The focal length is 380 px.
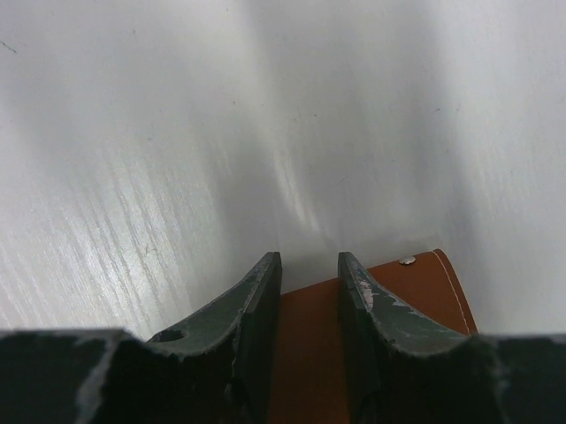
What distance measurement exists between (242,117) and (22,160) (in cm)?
7.5

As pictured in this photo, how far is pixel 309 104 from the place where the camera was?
0.14m

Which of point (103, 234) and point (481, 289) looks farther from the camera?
point (481, 289)

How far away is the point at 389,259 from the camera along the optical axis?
0.16 metres

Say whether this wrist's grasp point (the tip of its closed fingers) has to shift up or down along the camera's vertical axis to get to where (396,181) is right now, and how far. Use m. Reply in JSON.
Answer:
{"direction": "up", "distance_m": 0.032}

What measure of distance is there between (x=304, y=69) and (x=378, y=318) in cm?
9.8

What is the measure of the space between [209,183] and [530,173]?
0.14 meters

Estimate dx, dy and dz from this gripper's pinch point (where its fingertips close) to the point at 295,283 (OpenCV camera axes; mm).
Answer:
(-5, 10, 6)

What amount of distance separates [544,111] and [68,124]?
0.19 meters

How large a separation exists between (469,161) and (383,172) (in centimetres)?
3.9

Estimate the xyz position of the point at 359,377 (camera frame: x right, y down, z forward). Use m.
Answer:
(0.018, 0.038, 0.086)

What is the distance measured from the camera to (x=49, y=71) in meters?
0.13

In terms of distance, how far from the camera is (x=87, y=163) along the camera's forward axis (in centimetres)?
13.8

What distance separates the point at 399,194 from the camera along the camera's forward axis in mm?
154

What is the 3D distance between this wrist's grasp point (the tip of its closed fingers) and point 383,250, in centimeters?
3.4

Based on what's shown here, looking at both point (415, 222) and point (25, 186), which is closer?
point (25, 186)

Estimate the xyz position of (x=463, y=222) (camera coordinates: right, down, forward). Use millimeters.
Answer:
(79, 4, 160)

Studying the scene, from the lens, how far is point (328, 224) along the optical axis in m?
0.15

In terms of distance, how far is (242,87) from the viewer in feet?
0.46

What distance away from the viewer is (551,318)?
17.5cm

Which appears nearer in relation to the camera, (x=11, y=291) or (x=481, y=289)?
(x=11, y=291)

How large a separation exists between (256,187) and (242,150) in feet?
0.05

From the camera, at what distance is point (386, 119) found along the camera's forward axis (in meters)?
0.15

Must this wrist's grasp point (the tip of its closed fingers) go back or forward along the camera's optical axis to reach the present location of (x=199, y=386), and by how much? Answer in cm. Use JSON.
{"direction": "back", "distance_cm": 10.0}

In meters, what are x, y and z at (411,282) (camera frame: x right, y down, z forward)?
(0.050, 0.027, 0.145)
